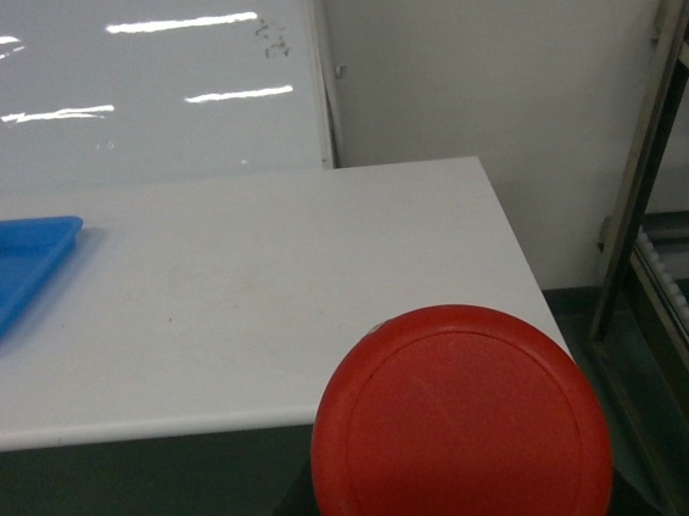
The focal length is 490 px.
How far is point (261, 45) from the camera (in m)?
0.776
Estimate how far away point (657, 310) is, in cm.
111.3
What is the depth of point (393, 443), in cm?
6.4
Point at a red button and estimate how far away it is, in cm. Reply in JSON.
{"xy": [460, 437], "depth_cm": 6.6}
